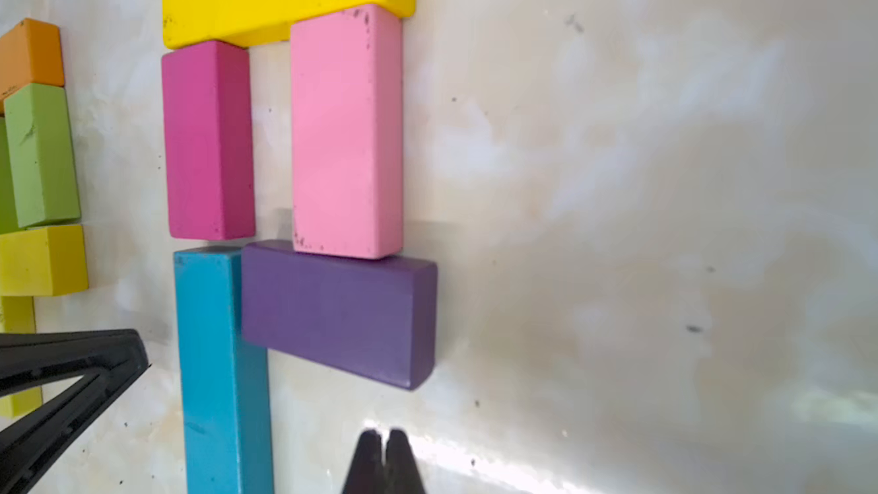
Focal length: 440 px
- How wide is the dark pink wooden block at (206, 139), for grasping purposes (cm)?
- I'd say 3.1 centimeters.
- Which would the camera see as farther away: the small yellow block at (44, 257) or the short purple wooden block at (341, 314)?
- It's the small yellow block.
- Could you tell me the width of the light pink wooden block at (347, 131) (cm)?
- The light pink wooden block at (347, 131): about 3.1 centimeters.
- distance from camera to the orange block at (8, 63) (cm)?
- About 21.4 centimeters.
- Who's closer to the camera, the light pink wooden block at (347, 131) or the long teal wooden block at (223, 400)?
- The light pink wooden block is closer to the camera.
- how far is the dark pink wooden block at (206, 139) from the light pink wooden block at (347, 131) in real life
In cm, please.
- Somewhere around 5.6 centimeters.
